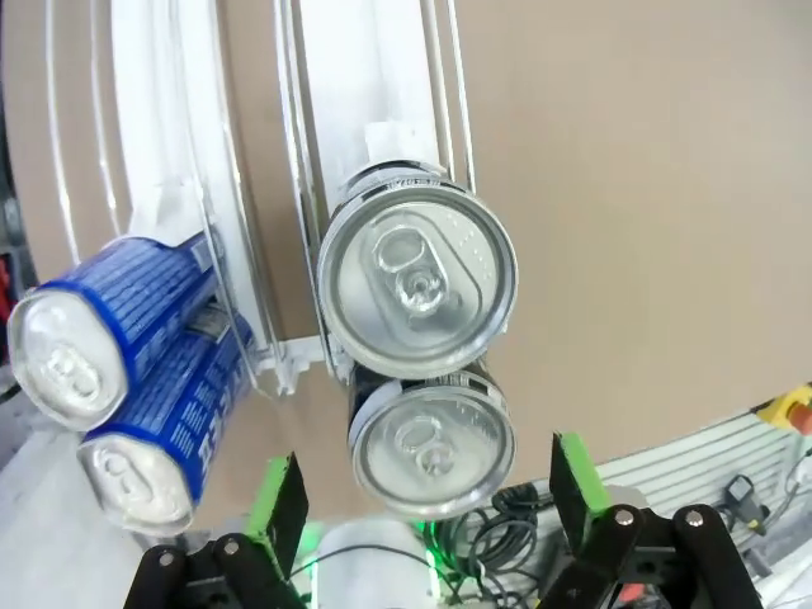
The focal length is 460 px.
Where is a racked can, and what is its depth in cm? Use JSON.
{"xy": [433, 440], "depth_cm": 14.0}
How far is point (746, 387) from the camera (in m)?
0.344
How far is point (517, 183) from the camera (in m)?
0.257
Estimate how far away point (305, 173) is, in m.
0.239
